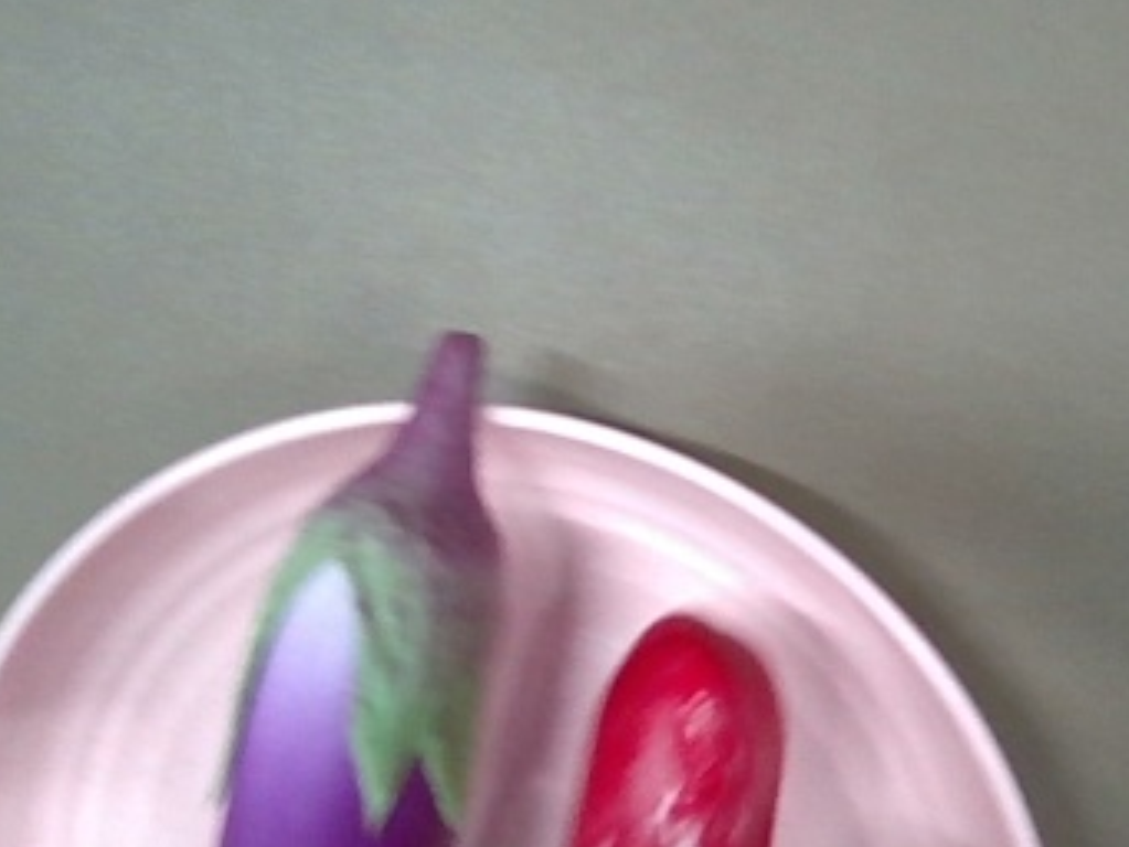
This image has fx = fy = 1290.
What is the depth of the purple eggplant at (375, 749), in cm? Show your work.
True span ≈ 3.5 cm
Edge pixels: (235, 722), (469, 768)
Apparent span = √((469 − 235)² + (768 − 722)²) = 238 px
Distance from the camera = focal length × true span ÷ apparent span = 1290 × 3.5 ÷ 238 = 19.0 cm
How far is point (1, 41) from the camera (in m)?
0.233
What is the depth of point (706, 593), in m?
0.220
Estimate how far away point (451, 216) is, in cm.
22.6
